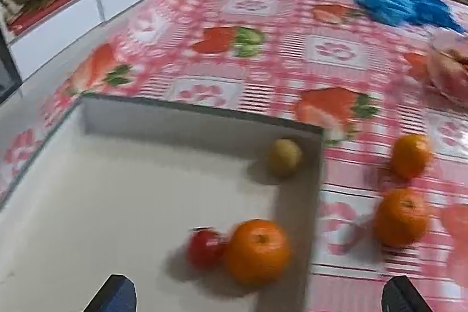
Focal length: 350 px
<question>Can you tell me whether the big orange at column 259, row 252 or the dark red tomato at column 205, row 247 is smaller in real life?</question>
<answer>The dark red tomato</answer>
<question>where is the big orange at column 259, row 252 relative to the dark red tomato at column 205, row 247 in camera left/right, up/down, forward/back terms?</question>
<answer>31 mm right, 1 mm down, 9 mm back</answer>
